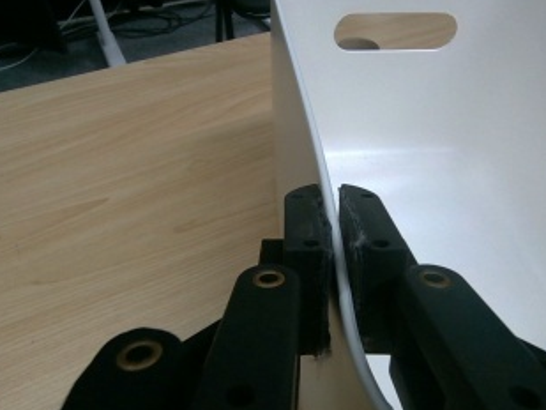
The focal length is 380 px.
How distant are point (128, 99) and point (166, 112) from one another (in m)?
0.046

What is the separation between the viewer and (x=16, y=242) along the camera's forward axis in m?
0.267

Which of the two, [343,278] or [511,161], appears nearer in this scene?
[343,278]

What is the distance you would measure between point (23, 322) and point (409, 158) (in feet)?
0.940

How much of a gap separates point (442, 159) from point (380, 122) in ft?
0.198

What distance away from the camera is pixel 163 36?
181.2cm

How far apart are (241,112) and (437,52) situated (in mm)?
177

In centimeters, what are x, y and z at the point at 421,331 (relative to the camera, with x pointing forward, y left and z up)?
(6.1, -2.4, -2.1)

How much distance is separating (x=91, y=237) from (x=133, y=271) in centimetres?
4.5

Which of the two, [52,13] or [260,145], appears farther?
[52,13]

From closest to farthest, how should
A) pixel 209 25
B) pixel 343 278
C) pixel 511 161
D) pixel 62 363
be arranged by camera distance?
1. pixel 343 278
2. pixel 62 363
3. pixel 511 161
4. pixel 209 25

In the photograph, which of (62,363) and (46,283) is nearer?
(62,363)

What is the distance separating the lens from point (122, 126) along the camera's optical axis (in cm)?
35.3

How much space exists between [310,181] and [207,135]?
0.759 ft

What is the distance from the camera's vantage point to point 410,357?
67mm

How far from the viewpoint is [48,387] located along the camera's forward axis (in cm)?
20.3

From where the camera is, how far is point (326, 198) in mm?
100

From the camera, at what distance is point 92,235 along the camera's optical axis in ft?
0.883

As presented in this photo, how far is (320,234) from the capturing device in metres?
0.084

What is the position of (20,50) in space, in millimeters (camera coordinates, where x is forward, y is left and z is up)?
(1721, 1095, 672)

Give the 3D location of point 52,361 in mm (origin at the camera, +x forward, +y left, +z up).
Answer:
(212, 119, -85)

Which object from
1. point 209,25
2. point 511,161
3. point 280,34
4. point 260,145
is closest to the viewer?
point 280,34

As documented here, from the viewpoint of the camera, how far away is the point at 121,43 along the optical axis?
176.8cm
